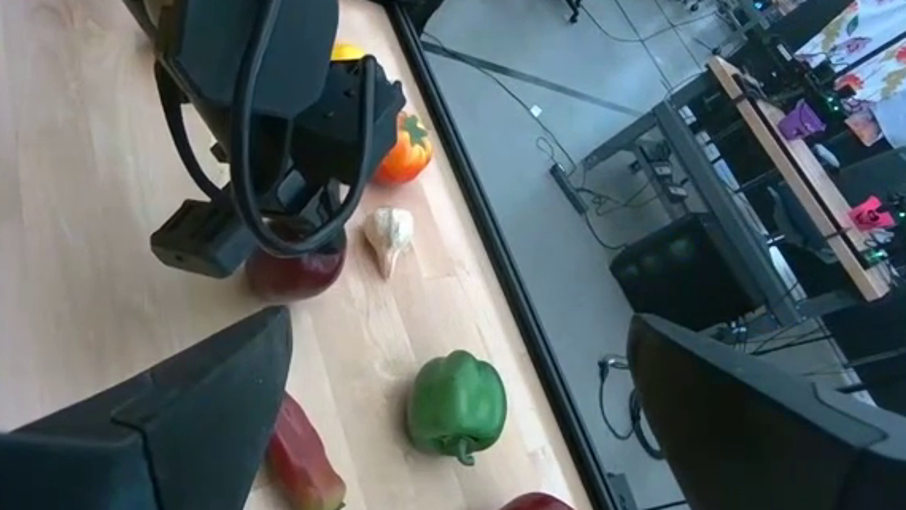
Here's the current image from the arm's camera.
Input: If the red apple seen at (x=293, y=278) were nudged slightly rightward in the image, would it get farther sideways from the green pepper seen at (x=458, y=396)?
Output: No.
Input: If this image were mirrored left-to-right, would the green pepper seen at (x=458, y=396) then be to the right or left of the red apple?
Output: Left.
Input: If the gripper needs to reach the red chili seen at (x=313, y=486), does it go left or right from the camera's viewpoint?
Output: Left.
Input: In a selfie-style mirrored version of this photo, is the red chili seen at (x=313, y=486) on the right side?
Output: Yes.
